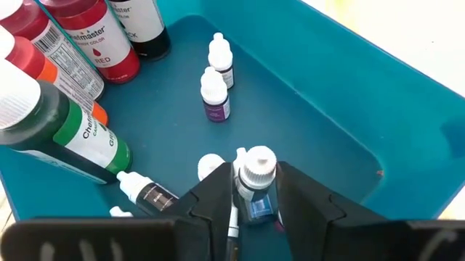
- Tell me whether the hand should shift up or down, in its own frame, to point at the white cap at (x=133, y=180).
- Down.
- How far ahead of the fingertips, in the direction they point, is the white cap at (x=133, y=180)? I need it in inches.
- 1.4 in.
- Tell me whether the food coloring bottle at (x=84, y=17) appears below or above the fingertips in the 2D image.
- Above.
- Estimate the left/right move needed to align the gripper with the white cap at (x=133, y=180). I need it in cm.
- Left by 7.5 cm.
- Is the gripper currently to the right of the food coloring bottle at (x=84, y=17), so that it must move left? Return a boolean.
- True
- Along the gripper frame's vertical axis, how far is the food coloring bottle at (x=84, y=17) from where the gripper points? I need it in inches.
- Up by 2.9 in.
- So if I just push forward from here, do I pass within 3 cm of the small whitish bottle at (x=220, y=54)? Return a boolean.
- False
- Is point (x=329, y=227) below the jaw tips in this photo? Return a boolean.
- True.
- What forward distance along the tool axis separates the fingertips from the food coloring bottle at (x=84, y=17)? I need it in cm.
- 7.1 cm.
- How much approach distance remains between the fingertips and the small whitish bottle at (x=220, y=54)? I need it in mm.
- 79 mm.
